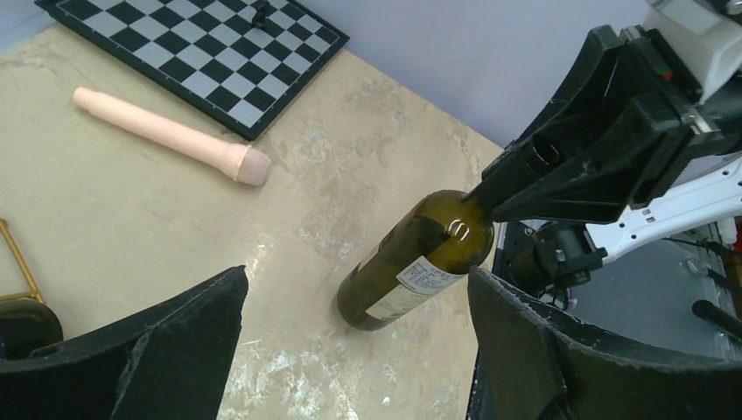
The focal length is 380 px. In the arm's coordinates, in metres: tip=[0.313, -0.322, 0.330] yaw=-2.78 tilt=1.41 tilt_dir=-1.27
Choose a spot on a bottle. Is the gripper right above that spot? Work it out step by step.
Bottle: at (437, 244)
Spot straight below the gripper: (260, 381)
Offset right in the image ≈ 0.096 m
Offset up in the image ≈ 0.076 m
Image right, in the arm's axes = (cos(yaw), sin(yaw)) = (cos(-2.78), sin(-2.78)) = (-0.935, -0.354)
Image up, in the arm's axes = (-sin(yaw), cos(yaw)) = (0.354, -0.935)
Move = offset right · image right + offset up · image up = 0.096 · (-0.935, -0.354) + 0.076 · (0.354, -0.935) = (-0.063, -0.105) m
New position = tip + move = (0.313, -0.322) + (-0.063, -0.105) = (0.250, -0.427) m
Distance to move = √((-0.063)² + (-0.105)²) = 0.122 m
Lined up (within 0.02 m)? 0.122 ≥ 0.02, so no
